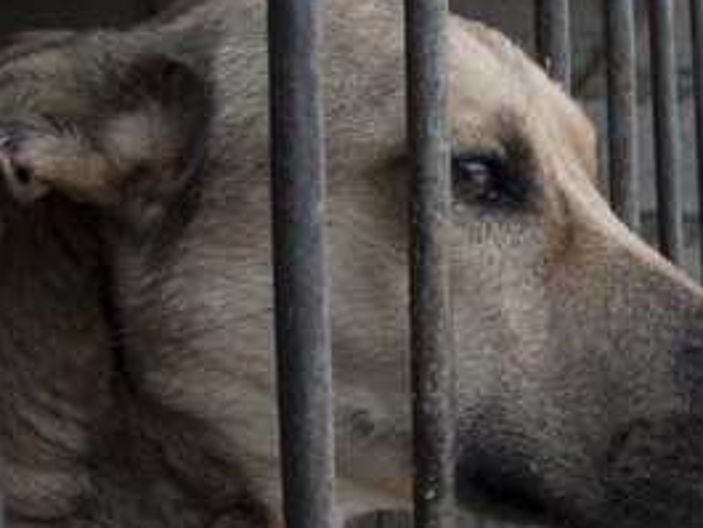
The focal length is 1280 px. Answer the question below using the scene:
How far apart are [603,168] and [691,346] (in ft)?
6.76

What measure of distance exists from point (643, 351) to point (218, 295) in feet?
1.65

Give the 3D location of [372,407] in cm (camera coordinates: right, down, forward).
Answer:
(3, 17, 153)

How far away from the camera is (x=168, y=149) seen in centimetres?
161

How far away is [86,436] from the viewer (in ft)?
5.07

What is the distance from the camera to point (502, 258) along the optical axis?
60.3 inches

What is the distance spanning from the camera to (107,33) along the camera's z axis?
1706 millimetres

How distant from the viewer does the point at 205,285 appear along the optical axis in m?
1.56

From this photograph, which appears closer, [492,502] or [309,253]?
[309,253]

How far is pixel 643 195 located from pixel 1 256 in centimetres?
205

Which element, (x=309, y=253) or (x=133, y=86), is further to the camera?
(x=133, y=86)

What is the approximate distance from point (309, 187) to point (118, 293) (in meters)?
0.76

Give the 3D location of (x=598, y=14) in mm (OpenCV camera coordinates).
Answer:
(671, -682, 3481)

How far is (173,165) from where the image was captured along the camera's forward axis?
1.61 meters

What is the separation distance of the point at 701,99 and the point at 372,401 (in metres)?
0.60

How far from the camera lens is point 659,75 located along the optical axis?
1.54 m

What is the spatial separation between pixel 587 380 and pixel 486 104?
0.37 meters

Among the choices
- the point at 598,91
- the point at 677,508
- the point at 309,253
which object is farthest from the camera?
the point at 598,91

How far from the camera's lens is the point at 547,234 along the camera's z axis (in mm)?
1560

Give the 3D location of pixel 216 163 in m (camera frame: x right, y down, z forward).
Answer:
(-0.16, -0.12, 1.59)

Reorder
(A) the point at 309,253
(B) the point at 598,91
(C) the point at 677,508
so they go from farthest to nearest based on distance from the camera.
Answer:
(B) the point at 598,91 > (C) the point at 677,508 > (A) the point at 309,253

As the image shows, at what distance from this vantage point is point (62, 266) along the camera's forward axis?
1609 millimetres

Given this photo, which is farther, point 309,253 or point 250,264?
point 250,264
